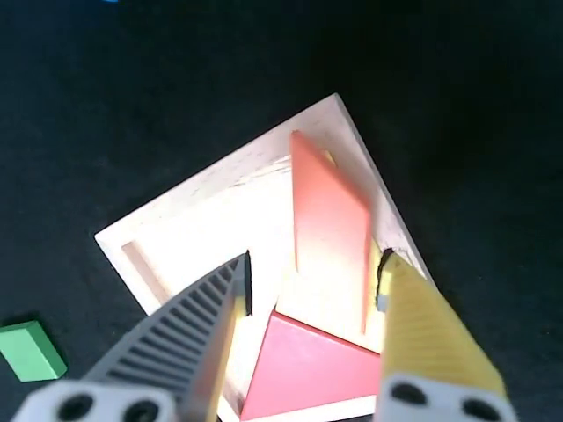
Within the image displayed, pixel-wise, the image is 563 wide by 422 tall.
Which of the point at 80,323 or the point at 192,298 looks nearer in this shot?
the point at 192,298

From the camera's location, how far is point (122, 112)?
0.163m

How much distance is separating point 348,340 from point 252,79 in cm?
11.0

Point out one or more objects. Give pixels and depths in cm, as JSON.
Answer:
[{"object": "green square", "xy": [31, 349], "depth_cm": 23.4}, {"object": "orange parallelogram", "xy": [330, 220], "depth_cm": 13.6}, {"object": "square wooden tray", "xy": [212, 179], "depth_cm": 15.7}, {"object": "pink triangle", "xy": [309, 369], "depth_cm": 17.5}]

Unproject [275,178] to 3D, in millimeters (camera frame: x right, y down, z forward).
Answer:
(1, -11, 152)

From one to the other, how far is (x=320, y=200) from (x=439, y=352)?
0.062 metres

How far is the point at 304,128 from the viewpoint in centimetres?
13.9

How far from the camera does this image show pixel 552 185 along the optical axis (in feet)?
0.409

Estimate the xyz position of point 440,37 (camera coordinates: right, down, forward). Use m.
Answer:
(0.050, -0.050, 0.120)

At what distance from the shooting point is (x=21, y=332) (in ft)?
0.758

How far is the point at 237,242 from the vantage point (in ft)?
0.553

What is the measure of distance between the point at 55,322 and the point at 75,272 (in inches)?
1.71

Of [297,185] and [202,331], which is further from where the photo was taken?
[297,185]

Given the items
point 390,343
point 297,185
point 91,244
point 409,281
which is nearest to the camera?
point 390,343

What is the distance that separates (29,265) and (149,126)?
0.392 ft

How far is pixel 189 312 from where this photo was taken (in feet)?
0.324

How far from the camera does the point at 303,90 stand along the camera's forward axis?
13.8cm

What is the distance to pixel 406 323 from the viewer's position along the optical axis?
3.81 inches
